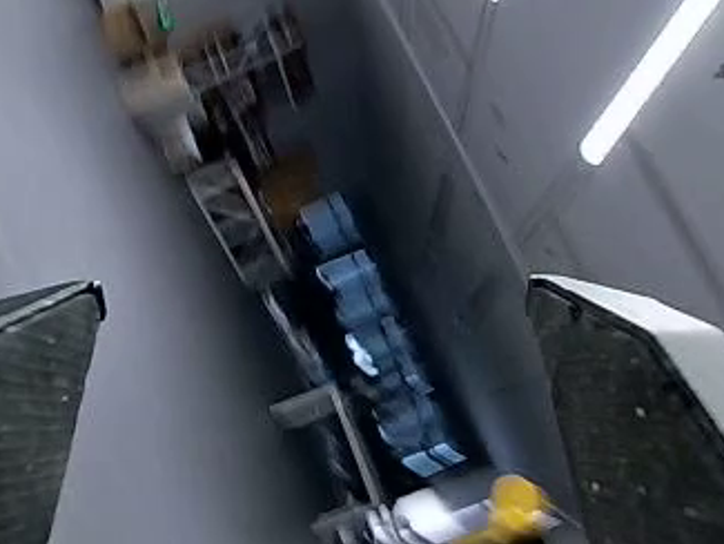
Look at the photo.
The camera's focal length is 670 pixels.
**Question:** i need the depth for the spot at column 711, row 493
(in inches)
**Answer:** 2.5 inches

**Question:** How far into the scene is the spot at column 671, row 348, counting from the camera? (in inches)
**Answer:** 2.8 inches

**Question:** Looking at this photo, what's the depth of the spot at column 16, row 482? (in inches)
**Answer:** 3.0 inches

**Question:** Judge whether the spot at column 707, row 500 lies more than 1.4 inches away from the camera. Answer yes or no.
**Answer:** yes

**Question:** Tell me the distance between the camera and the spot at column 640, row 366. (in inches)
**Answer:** 2.9 inches

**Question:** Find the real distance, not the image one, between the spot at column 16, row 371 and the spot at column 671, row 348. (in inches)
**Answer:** 2.8 inches

